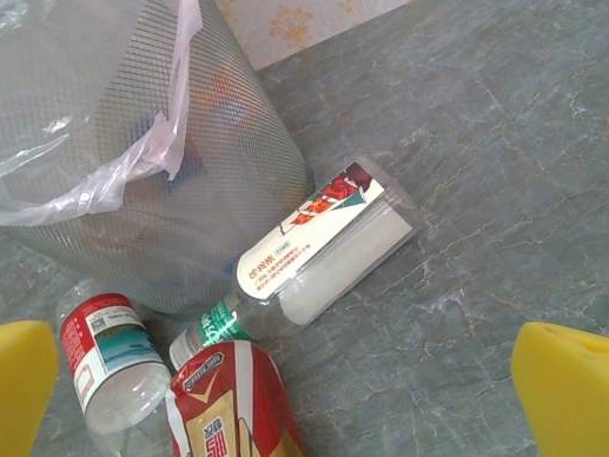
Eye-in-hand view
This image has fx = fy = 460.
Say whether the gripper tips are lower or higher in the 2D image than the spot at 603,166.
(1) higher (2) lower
2
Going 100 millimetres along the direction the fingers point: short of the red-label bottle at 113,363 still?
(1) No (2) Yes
2
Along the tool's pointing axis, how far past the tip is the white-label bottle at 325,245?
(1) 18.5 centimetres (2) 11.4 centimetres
1
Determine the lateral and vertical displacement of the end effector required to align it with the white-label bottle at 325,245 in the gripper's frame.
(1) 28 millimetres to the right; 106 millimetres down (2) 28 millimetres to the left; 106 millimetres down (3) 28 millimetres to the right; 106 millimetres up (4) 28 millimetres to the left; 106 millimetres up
1
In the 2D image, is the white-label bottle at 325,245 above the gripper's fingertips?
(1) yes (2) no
1
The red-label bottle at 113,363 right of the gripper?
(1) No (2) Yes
1
